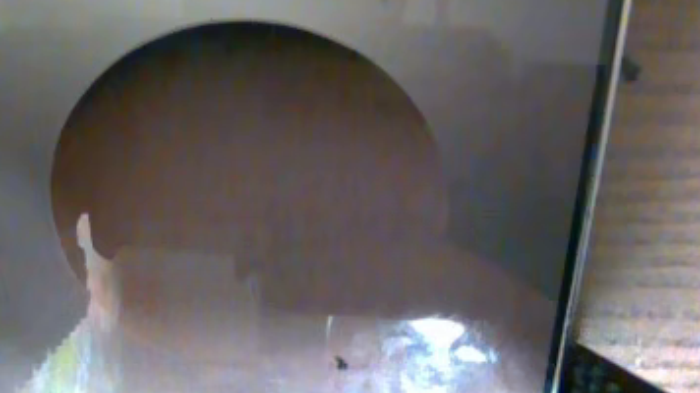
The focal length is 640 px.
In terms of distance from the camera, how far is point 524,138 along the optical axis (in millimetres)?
76

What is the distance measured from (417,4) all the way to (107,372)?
6.2 cm

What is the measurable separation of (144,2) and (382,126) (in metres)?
0.029

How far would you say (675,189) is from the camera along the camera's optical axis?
0.089m

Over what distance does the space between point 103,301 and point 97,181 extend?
0.057ft

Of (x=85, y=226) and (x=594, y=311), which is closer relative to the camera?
(x=85, y=226)

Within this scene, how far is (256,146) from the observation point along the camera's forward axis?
7.2 centimetres

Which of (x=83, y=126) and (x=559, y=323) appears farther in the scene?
(x=559, y=323)

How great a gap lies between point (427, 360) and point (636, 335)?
0.033 meters

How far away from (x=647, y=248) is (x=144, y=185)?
6.7 cm

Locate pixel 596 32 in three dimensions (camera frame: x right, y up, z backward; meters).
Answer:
(0.026, 0.018, -0.071)

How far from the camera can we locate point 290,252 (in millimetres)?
79

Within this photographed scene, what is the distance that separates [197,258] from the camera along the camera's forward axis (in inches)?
3.07

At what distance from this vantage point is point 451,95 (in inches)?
2.82

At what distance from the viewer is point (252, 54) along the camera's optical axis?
6.6cm

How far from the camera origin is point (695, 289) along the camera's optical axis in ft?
0.320

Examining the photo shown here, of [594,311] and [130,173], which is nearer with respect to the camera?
[130,173]

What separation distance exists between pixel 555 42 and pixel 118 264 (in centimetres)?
5.7

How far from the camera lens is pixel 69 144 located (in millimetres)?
69

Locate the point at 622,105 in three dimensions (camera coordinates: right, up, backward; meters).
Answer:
(0.033, 0.011, -0.082)

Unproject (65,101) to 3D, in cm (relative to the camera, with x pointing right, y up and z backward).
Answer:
(-3.1, 1.0, -6.6)
